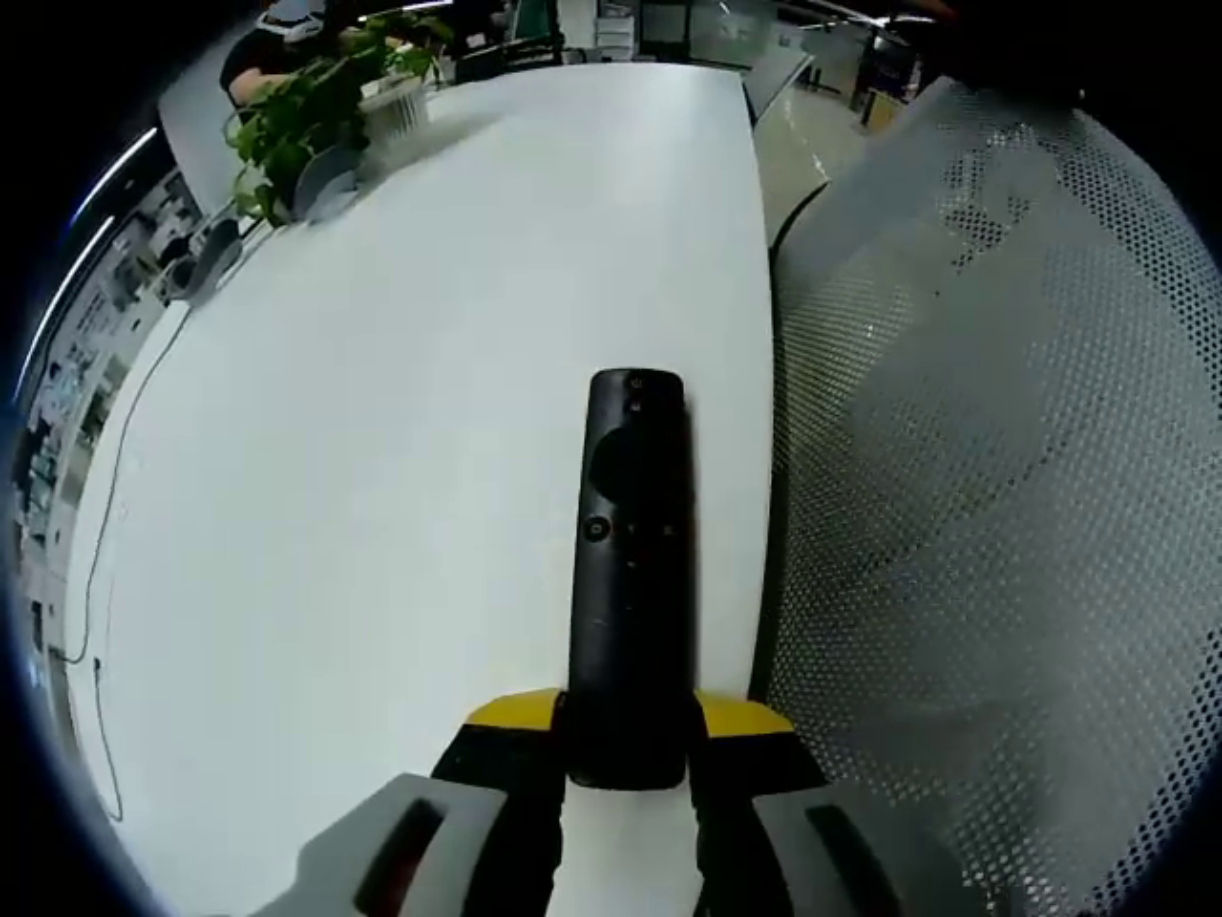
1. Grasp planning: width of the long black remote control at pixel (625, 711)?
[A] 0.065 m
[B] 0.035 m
[B]
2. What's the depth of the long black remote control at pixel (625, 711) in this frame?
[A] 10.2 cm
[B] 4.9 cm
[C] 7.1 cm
[A]
